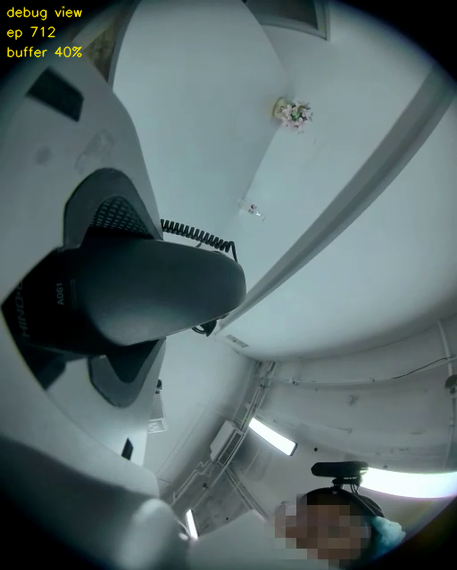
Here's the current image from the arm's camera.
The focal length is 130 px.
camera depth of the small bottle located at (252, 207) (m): 0.90
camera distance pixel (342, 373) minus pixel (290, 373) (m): -0.94
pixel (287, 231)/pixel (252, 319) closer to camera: pixel (287, 231)
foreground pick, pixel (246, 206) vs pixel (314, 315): pixel (246, 206)
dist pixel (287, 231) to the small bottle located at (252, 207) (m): 0.35
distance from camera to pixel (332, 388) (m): 1.45
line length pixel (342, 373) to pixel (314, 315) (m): 1.14
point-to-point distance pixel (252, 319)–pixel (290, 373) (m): 1.53
